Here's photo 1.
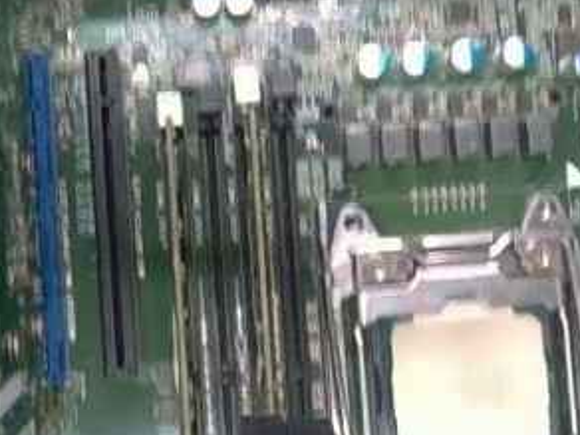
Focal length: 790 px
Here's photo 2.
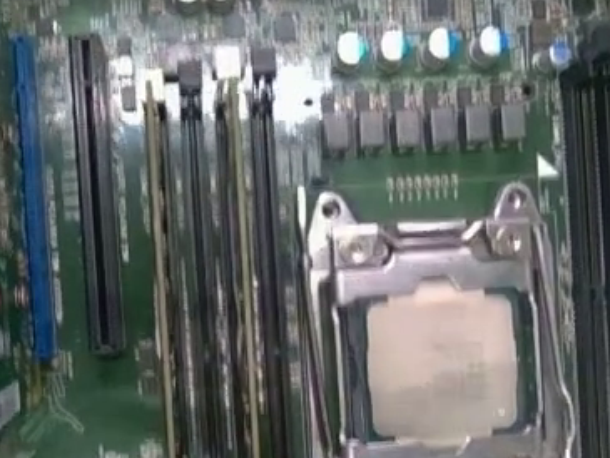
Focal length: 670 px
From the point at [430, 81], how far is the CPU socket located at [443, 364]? Around 8.4 cm, point to point.
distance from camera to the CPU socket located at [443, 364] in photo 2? Roughly 19.4 cm.
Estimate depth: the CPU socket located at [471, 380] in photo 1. Around 22.6 cm.
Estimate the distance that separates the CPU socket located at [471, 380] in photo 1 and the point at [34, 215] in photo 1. About 12.7 cm, straight-line.
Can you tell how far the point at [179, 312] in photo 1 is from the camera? 22.1 cm, roughly.
